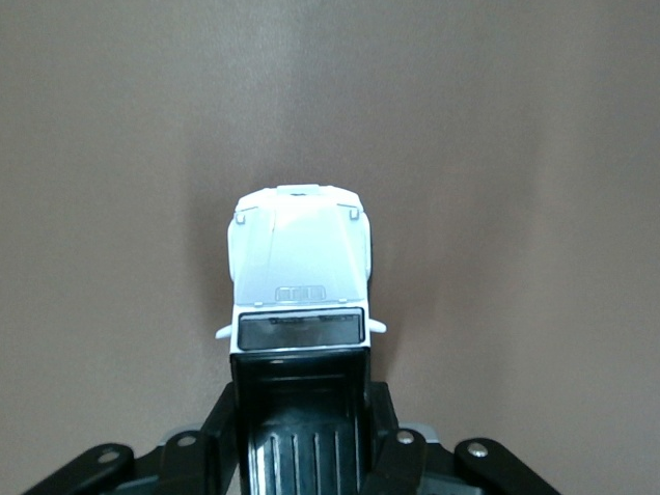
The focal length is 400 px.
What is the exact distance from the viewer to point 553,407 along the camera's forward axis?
0.18m

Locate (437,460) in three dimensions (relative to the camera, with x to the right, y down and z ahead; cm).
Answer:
(3.0, 5.9, 11.1)

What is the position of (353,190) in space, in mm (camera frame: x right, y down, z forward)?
(10, -23, 165)

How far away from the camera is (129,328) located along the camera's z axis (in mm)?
168

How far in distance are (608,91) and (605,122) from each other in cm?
1.3

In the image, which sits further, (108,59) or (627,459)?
(627,459)

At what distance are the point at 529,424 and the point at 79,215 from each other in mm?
214

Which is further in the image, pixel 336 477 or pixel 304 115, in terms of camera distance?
pixel 304 115

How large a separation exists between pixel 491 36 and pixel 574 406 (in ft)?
0.54

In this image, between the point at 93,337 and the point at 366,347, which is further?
the point at 93,337

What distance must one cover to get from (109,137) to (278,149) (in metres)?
0.07

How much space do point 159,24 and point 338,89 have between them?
7.3cm

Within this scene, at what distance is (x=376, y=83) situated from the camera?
16.1 centimetres

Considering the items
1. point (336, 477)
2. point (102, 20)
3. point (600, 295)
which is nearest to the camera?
point (336, 477)

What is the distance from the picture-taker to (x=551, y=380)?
178mm

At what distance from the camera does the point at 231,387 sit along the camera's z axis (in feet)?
0.52

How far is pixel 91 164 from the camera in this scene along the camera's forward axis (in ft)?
0.52

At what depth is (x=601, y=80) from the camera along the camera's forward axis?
0.17 metres

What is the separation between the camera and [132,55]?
0.16m

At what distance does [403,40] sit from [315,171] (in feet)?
0.20

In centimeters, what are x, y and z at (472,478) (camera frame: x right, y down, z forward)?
(3.5, 5.7, 9.8)

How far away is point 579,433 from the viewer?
18.1cm

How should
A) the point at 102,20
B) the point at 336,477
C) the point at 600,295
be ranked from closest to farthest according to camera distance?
the point at 336,477
the point at 102,20
the point at 600,295
